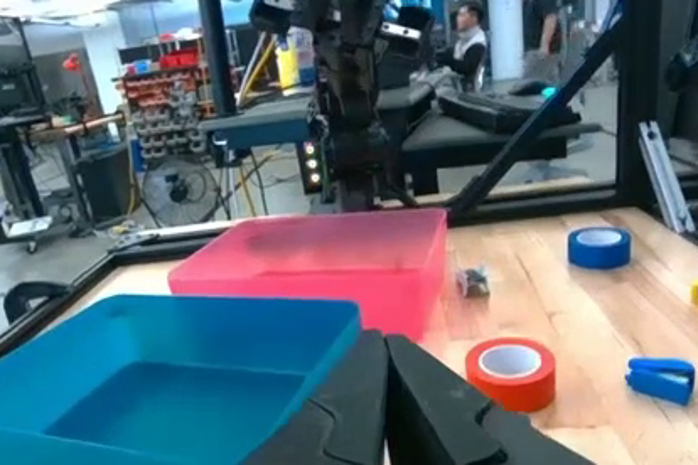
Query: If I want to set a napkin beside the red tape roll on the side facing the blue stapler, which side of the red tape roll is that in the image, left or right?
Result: right
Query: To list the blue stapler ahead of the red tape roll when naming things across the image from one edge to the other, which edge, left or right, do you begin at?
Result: right
